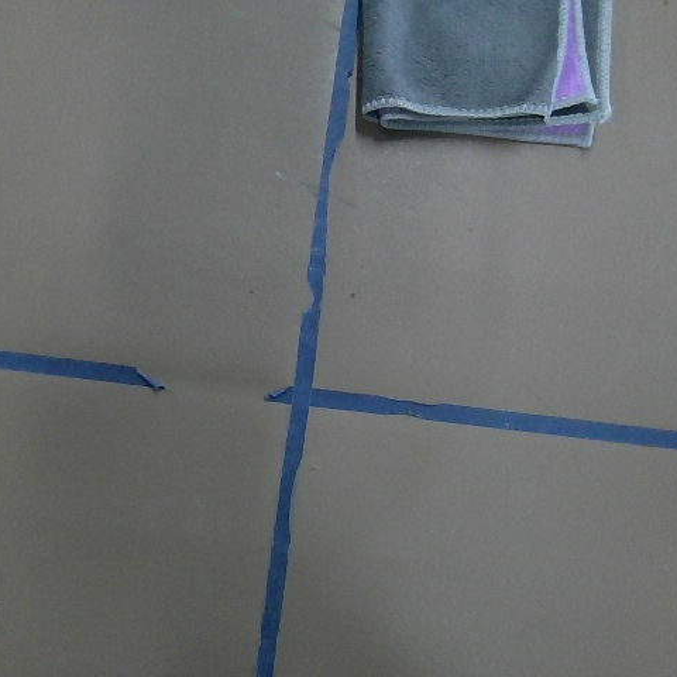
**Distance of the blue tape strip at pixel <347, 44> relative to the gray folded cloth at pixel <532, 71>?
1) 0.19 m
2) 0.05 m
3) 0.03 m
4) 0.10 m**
4) 0.10 m

